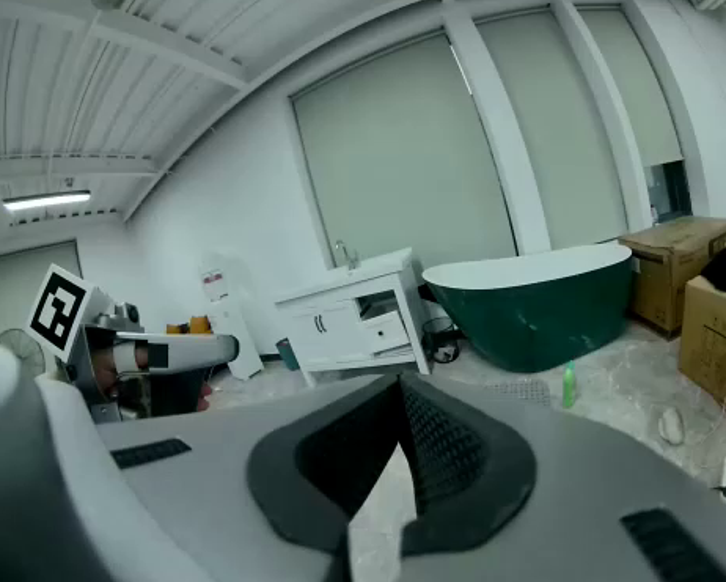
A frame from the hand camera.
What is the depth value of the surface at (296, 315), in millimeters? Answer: about 1709 millimeters
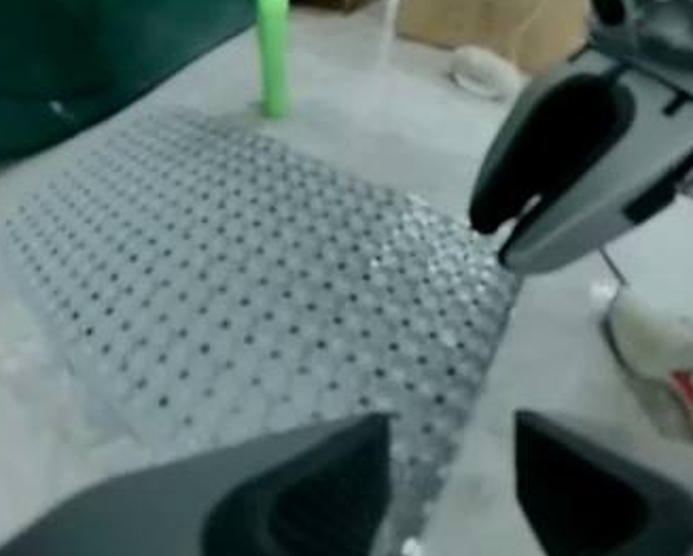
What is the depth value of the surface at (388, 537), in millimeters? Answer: about 196 millimeters
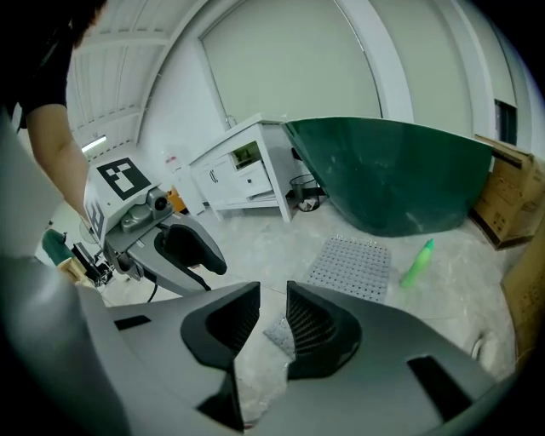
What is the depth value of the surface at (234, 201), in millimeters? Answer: about 1195 millimeters
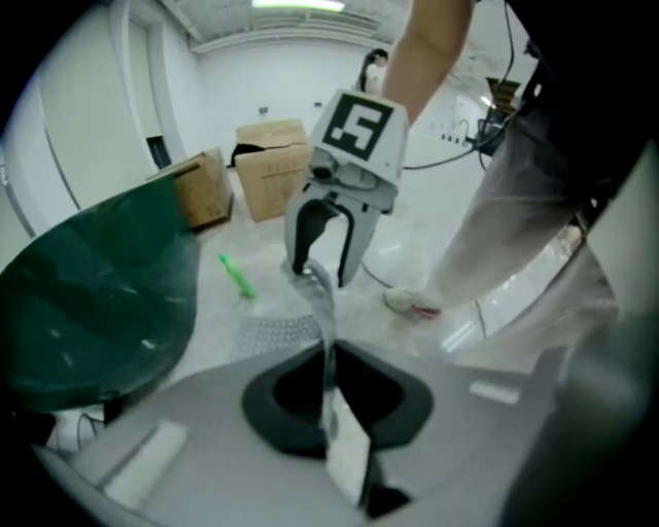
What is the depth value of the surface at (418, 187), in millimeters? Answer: about 1157 millimeters
